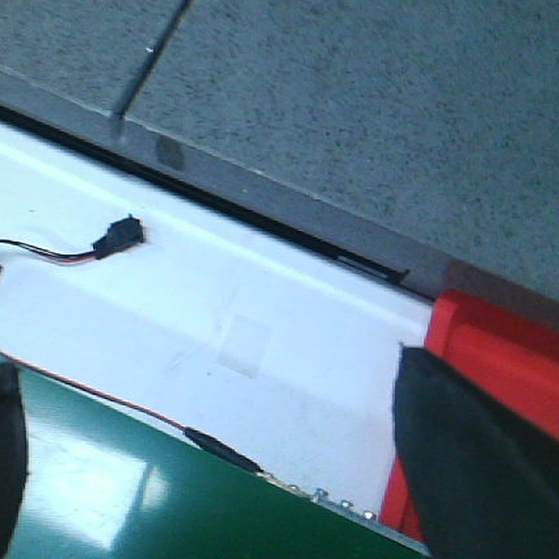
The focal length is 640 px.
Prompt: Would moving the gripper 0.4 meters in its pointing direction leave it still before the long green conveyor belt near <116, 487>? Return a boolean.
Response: false

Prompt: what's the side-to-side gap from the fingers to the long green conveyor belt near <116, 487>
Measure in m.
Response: left 0.051

